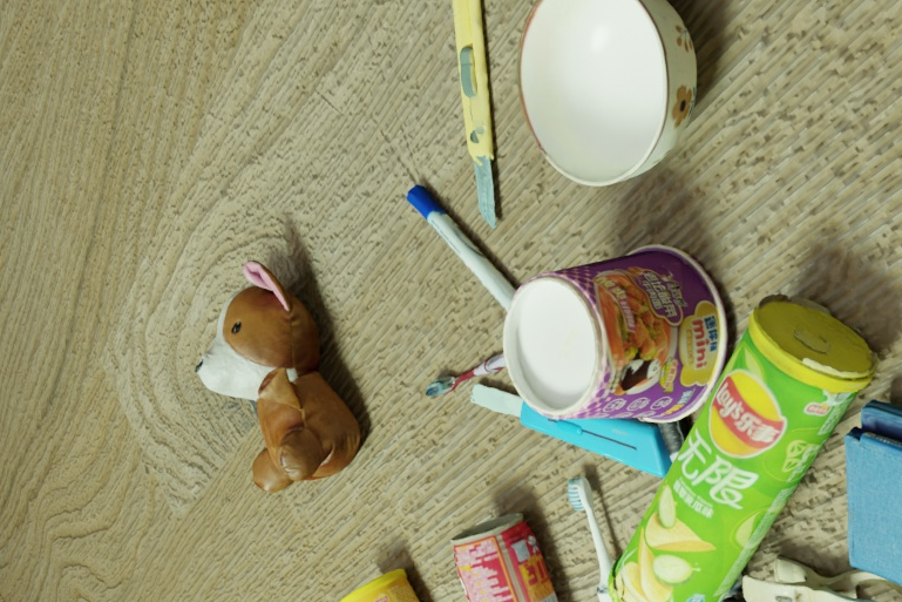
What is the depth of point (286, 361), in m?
0.910
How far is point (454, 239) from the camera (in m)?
0.781
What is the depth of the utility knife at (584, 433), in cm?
77.1
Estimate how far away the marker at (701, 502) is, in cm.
69.2
